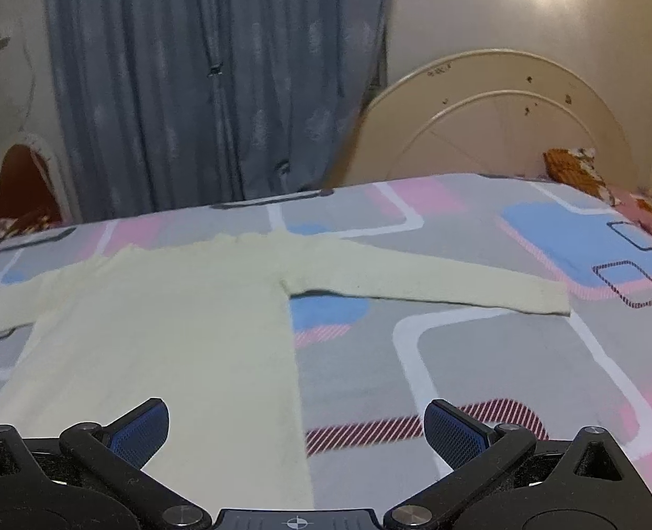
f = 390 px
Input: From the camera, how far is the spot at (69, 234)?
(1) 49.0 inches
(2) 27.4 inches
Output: 2
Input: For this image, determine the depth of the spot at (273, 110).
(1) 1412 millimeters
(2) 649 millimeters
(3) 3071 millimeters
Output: 1
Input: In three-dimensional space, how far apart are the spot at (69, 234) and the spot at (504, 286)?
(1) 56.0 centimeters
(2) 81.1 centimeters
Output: 2
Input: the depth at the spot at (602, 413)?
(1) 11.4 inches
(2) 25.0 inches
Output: 1
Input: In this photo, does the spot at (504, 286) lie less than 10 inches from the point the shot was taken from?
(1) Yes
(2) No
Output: 2
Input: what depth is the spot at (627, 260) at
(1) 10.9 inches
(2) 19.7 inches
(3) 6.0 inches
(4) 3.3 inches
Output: 2
